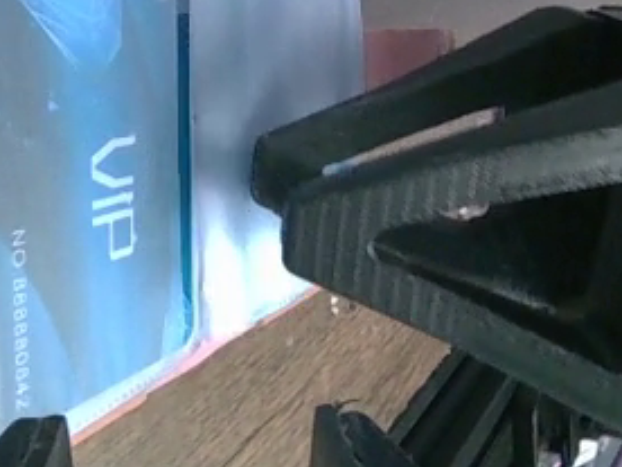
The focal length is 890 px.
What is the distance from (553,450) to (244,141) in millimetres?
303

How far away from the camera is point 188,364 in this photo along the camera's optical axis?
0.181m

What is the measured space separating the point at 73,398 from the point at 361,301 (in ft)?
0.176

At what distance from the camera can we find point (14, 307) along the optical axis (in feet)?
0.413

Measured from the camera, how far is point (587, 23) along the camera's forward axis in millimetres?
187

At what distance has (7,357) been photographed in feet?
0.413

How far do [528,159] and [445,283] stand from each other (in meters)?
0.028

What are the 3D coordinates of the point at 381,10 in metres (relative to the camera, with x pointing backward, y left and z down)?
(-0.259, -0.021, -0.066)

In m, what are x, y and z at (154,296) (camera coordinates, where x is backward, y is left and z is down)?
(-0.158, 0.028, 0.011)

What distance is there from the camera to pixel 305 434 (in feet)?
0.789

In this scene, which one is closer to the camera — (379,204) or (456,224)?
(379,204)

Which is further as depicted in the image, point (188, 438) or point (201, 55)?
point (188, 438)

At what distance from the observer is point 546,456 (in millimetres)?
426

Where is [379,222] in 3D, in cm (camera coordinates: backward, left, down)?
(-15.6, -1.1, -0.2)

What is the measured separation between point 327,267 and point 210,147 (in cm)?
3.3

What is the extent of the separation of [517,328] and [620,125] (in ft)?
0.131

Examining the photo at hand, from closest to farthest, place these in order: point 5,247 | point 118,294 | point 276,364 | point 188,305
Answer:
point 5,247, point 118,294, point 188,305, point 276,364

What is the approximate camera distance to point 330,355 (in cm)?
25.0

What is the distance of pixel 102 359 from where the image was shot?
0.146m

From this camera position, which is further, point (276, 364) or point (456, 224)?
point (276, 364)

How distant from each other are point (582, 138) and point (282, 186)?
6.0 centimetres

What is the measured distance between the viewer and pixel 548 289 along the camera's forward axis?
0.587ft

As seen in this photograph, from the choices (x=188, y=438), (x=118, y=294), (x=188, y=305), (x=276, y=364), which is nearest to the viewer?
(x=118, y=294)
